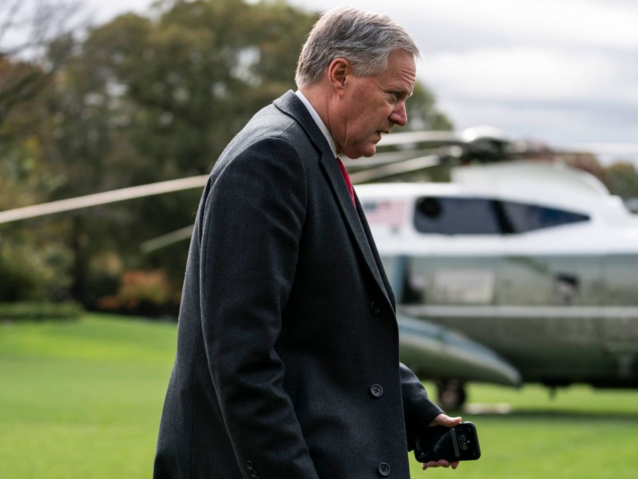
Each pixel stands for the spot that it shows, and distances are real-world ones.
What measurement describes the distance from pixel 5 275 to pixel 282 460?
3233 centimetres

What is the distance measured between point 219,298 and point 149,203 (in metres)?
37.2

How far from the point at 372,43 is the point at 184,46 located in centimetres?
3557

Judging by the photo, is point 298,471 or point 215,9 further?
point 215,9

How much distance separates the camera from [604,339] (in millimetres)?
12195

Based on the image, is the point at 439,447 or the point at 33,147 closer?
the point at 439,447

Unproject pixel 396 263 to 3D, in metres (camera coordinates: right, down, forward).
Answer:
(0.91, 0.27, 12.79)

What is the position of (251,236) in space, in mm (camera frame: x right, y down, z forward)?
(-126, -5, 2067)

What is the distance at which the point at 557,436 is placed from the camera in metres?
10.5

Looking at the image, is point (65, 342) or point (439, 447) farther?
point (65, 342)

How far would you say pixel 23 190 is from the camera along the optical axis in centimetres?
3237

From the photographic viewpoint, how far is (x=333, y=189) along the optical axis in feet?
7.34

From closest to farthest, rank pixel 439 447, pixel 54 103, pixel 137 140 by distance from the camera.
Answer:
pixel 439 447
pixel 54 103
pixel 137 140

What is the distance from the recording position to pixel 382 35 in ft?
7.47

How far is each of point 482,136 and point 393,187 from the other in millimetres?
1539

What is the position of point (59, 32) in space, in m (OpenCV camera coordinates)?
(-5.34, -4.26, 22.79)

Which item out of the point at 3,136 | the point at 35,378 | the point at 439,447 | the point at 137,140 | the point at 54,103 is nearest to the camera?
the point at 439,447

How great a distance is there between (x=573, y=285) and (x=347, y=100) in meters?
10.4

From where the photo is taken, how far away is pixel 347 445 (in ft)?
7.12

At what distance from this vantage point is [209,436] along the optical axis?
221 centimetres

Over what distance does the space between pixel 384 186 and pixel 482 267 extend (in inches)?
58.3

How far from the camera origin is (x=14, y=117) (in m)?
28.8

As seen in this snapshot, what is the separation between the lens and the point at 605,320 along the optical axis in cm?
1221
